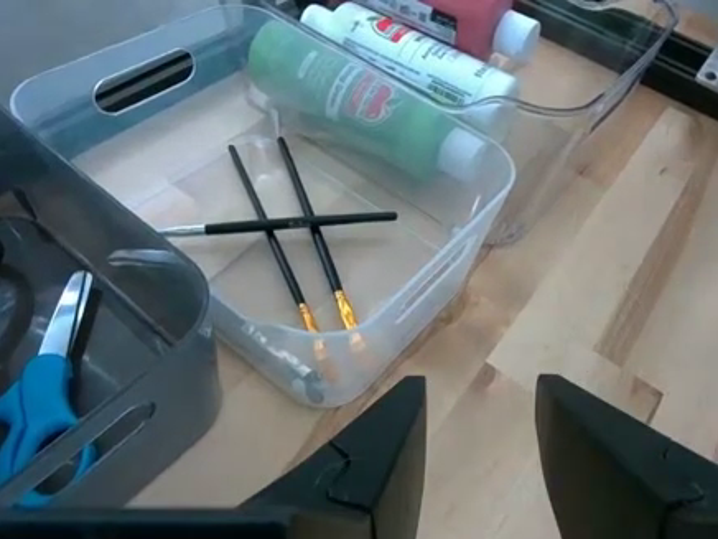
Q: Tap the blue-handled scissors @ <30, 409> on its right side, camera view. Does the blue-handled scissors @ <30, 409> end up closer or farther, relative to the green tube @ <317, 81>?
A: Farther.
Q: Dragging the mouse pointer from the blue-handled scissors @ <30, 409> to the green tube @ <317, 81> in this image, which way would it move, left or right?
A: Right.
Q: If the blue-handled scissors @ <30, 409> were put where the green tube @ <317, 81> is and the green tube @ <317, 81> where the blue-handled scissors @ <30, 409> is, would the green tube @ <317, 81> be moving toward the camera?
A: Yes.
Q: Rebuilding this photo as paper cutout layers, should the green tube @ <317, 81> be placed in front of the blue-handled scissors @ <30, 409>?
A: No.
